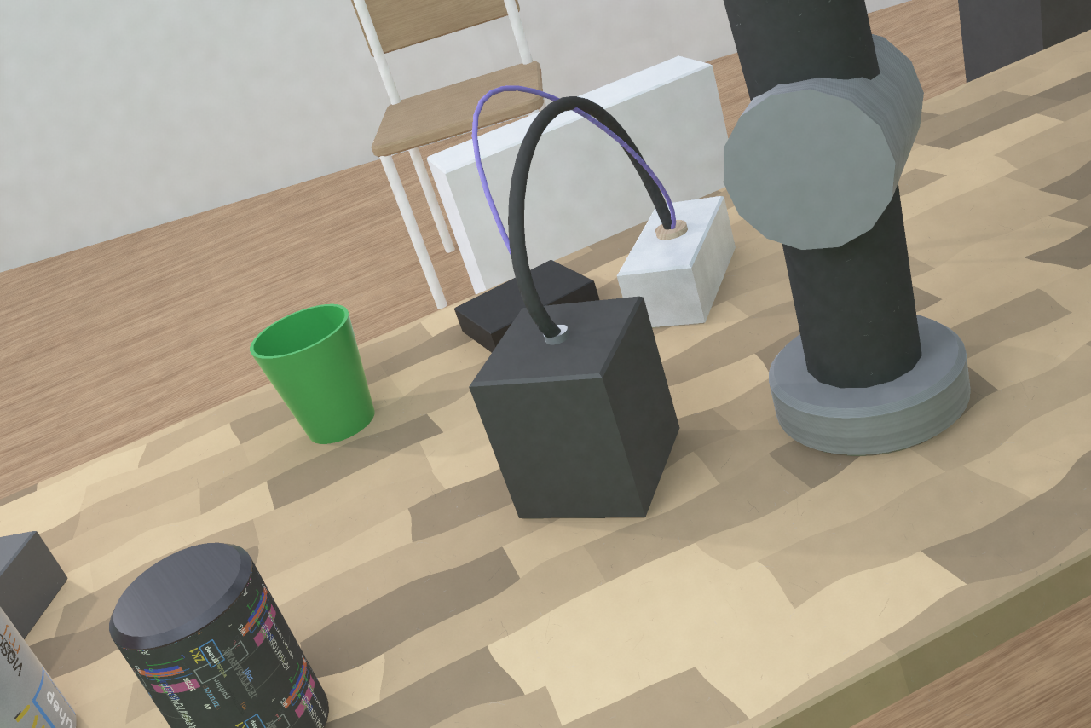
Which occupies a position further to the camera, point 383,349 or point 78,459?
point 78,459

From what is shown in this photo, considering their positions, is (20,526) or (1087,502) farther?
(20,526)

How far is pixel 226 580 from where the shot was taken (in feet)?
1.700

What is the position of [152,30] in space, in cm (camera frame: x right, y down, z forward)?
(-147.4, -125.3, 398.1)

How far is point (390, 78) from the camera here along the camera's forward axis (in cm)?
288.7

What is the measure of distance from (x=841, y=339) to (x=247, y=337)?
2.609m

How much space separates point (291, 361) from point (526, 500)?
0.233 metres

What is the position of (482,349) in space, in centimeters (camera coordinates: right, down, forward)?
(-5.4, -1.2, 90.4)

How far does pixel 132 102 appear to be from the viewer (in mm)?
4110

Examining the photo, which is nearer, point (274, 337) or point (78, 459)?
point (274, 337)

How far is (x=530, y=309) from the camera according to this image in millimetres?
625

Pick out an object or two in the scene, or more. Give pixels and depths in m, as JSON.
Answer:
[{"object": "cup", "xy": [317, 372], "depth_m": 0.800}]

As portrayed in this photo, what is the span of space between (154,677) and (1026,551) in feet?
1.423

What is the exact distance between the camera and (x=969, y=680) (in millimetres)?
1333

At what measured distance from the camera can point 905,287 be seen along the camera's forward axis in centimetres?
61.5

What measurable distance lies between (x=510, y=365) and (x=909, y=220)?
0.423m

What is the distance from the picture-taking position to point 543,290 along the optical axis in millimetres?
910

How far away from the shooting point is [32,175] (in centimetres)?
424.0
